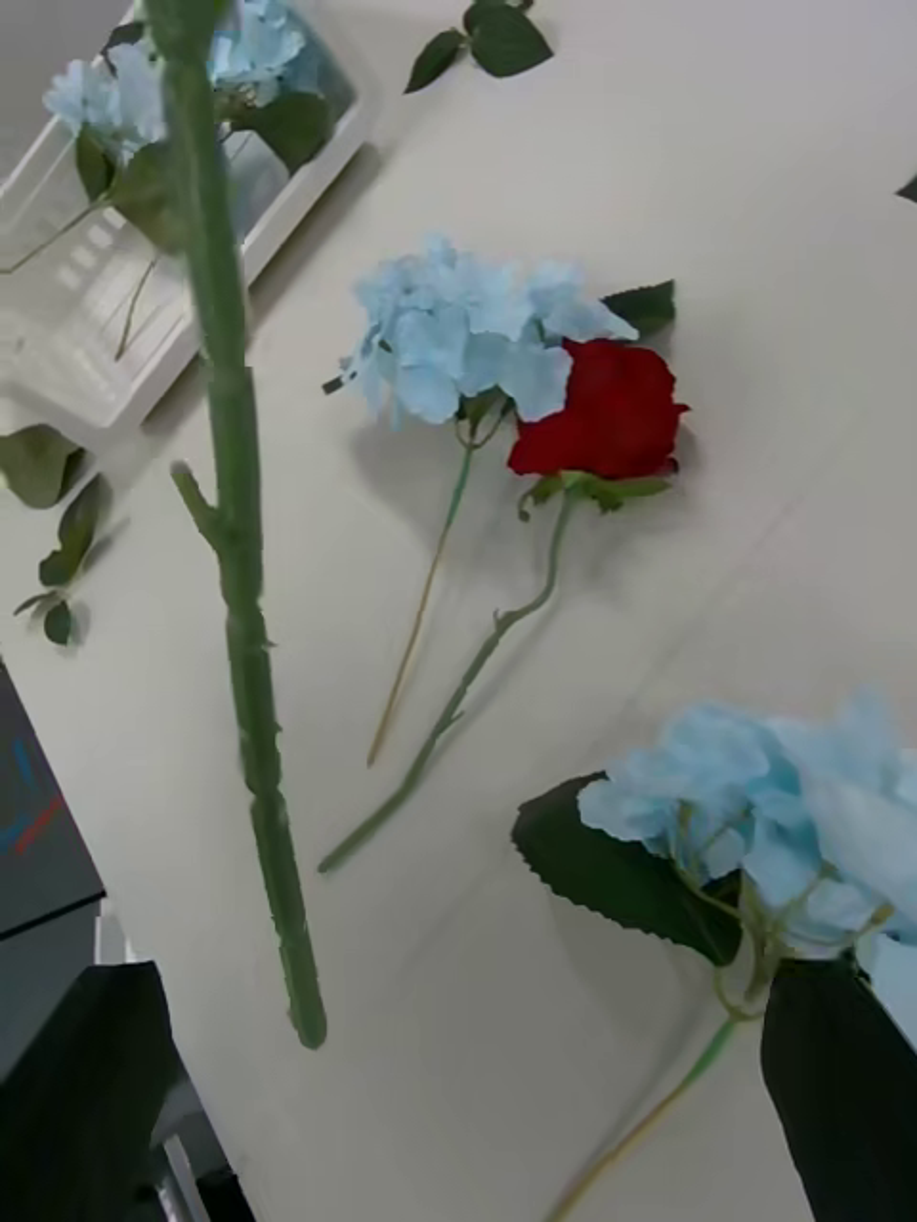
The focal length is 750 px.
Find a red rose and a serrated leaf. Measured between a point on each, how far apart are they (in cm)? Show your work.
Red rose: at (616, 409), depth ≈ 33.6 cm
Serrated leaf: at (501, 41), depth ≈ 54.5 cm
Gap across the image ≈ 33.1 cm
Depth gap = 54.5 − 33.6 = 20.9 cm
Distance = √(gap across the image² + depth gap²) = √(33.1² + 20.9²) = 39.1 cm
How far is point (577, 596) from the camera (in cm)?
38.0
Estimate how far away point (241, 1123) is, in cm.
37.8
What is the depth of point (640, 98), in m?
0.471
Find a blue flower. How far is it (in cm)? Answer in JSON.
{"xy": [430, 333], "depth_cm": 34.5}
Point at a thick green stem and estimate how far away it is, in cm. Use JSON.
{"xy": [501, 625], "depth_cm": 39.0}
